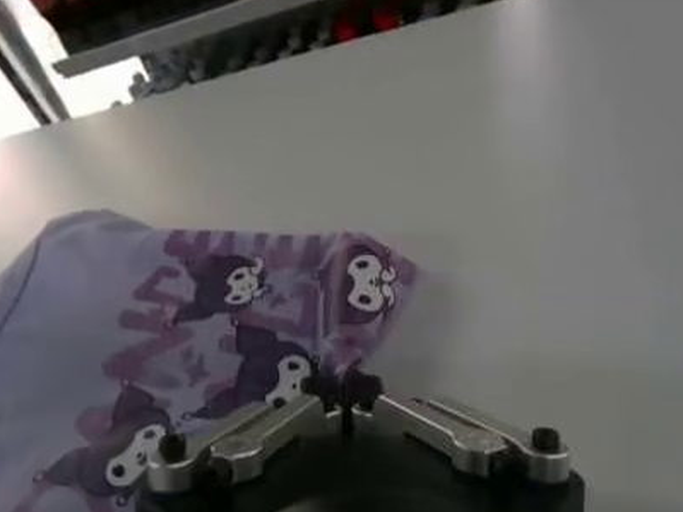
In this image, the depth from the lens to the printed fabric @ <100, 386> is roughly 25.5 centimeters.
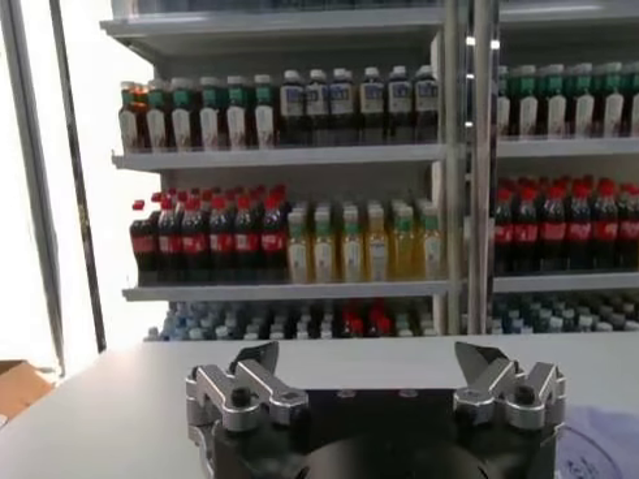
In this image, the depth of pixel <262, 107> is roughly 113.0 centimeters.
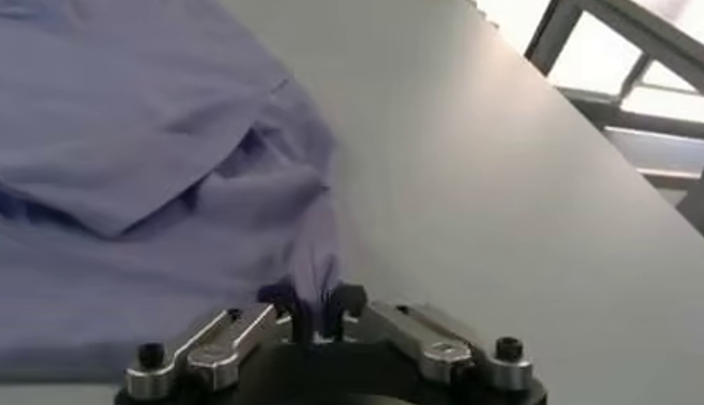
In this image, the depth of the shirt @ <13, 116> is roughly 28.6 centimeters.
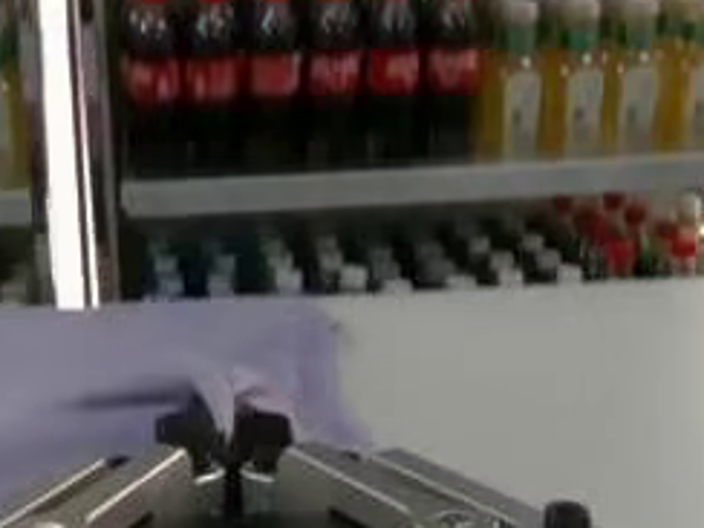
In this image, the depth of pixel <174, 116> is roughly 109.9 centimeters.
